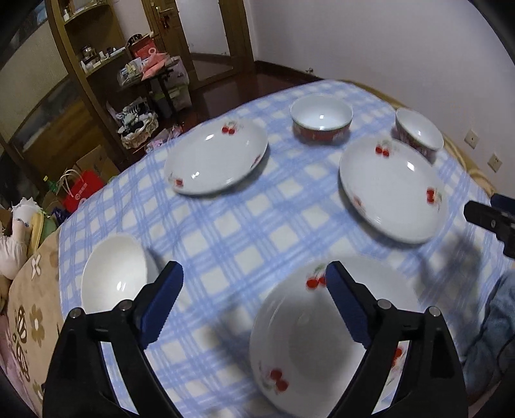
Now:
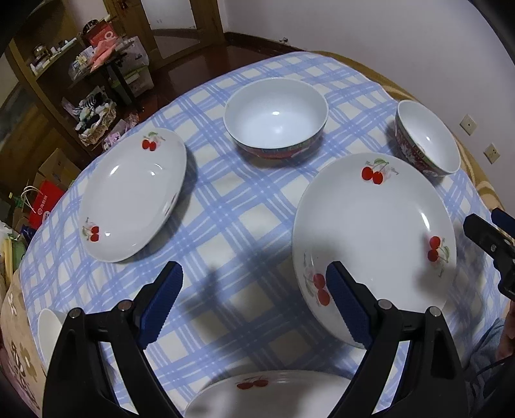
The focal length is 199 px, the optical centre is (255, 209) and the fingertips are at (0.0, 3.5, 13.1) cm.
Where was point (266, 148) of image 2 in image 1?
[318, 130]
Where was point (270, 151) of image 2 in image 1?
[320, 133]
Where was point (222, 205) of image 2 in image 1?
[291, 163]
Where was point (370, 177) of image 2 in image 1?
[381, 153]
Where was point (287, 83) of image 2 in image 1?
[327, 98]
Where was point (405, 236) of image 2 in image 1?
[408, 189]
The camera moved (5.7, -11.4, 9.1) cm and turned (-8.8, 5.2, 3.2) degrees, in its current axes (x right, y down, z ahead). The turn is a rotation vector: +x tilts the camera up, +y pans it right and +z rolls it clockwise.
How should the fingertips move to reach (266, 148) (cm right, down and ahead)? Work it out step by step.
In image 1: (318, 130)
Lens distortion: too large to triangulate
Depth by eye ~ 16.9 cm
Right of the camera = (x - centre x) * depth / focal length = (266 - 255) * 16.9 / 199 = 0.9 cm
Down from the camera = (y - centre y) * depth / focal length = (148 - 209) * 16.9 / 199 = -5.2 cm
Offset = (right, down, depth) - fingertips = (0.9, -5.2, 16.9) - (0.0, 3.5, 13.1) = (0.9, -8.7, 3.8) cm
Between the fingers? no
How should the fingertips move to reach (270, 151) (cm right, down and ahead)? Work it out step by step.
In image 1: (320, 133)
Lens distortion: too large to triangulate
Depth by eye ~ 17.4 cm
Right of the camera ~ 1.4 cm
Down from the camera ~ -5.2 cm
Offset = (right, down, depth) - fingertips = (1.4, -5.2, 17.4) - (0.0, 3.5, 13.1) = (1.4, -8.7, 4.3) cm
Between the fingers? no
